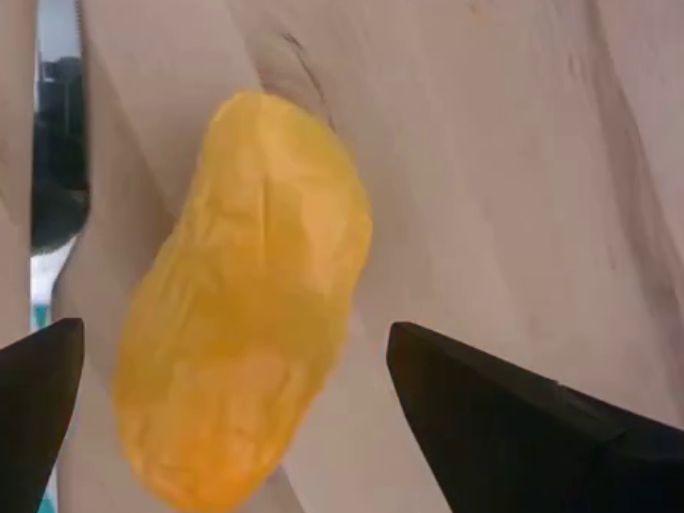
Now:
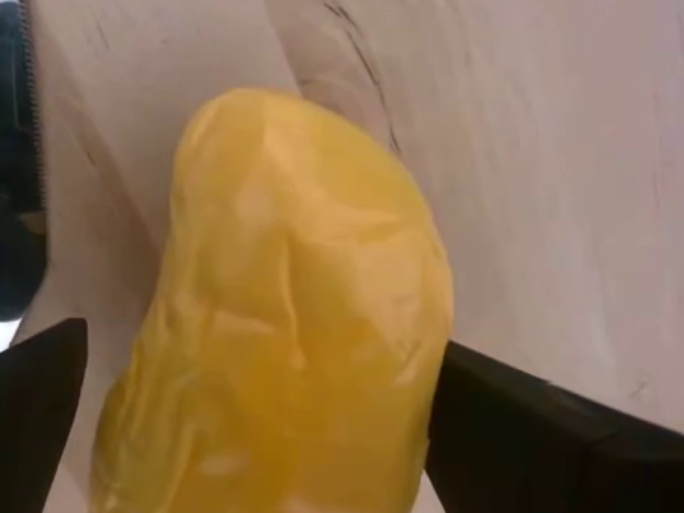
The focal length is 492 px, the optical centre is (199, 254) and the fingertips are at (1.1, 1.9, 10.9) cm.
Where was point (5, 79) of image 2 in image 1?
[62, 107]
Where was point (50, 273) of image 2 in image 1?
[90, 218]
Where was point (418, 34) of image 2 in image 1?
[346, 53]
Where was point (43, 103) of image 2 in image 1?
[89, 110]
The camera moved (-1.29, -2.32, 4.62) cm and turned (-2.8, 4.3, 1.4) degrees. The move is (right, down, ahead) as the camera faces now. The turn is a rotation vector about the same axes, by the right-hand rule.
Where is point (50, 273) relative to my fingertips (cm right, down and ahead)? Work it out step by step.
Match in image 1: (90, 218)
Lens distortion: small
Without the rotation = (90, 218) rotated by (2.8, -4.3, -1.4) degrees = (49, 196)
Parallax in y = 196 - 273 = -77 px
Pixels from centre = 196 - 254 = -58 px
Depth = (focal length · move down - pixels from centre · move ahead) / parallax = (492 · (-2.32) - (-58) · 4.62) / (-77) = (-1141.44 - (-267.96)) / (-77) = -873.48 / (-77) = 11.3 cm
Right of the camera = (x - centre x) · depth / focal length = (50 - 199) · 11.3 / 492 = -3.4 cm
Down from the camera = (y - centre y) · depth / focal length = (273 - 254) · 11.3 / 492 = 0.4 cm
From the fingertips = (right, down, depth) - fingertips = (-3.4, 0.4, 11.3) - (1.1, 1.9, 10.9) = (-4.5, -1.5, 0.4) cm
Between the fingers? maybe
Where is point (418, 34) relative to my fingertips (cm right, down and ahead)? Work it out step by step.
Match in image 1: (346, 53)
Lens distortion: small
Without the rotation = (346, 53) rotated by (2.8, -4.3, -1.4) degrees = (304, 25)
Parallax in x = 304 - 418 = -114 px
Pixels from centre = 304 - 199 = 105 px
Depth = (focal length · move right - pixels from centre · move ahead) / parallax = (492 · (-1.29) - 105 · 4.62) / (-114) = (-634.68 - 485.1) / (-114) = -1119.78 / (-114) = 9.8 cm
Right of the camera = (x - centre x) · depth / focal length = (418 - 199) · 9.8 / 492 = 4.4 cm
Down from the camera = (y - centre y) · depth / focal length = (34 - 254) · 9.8 / 492 = -4.4 cm
From the fingertips = (right, down, depth) - fingertips = (4.4, -4.4, 9.8) - (1.1, 1.9, 10.9) = (3.3, -6.3, -1.1) cm
Between the fingers? no
